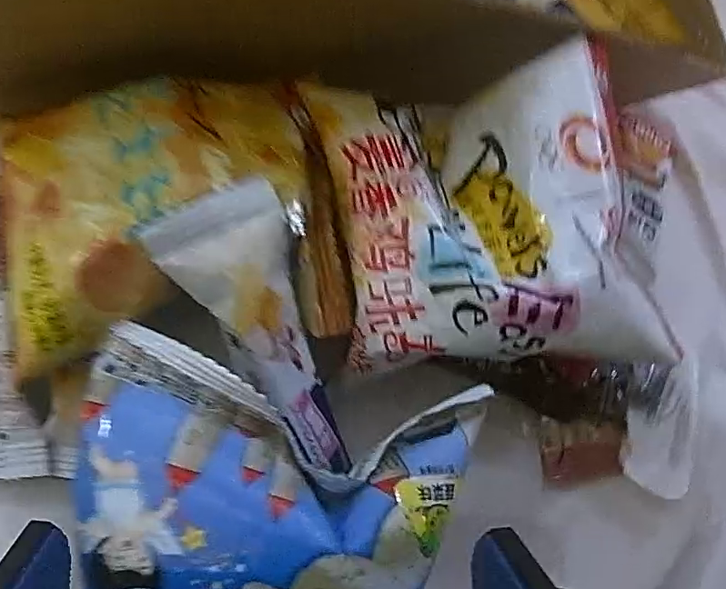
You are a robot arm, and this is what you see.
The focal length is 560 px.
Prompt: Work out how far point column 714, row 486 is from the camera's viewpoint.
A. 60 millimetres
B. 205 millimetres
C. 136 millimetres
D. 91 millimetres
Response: B.

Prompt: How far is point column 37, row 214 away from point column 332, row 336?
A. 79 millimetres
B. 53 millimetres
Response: A.

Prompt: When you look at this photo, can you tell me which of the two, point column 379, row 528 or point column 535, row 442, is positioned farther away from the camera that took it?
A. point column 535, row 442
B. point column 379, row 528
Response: A.

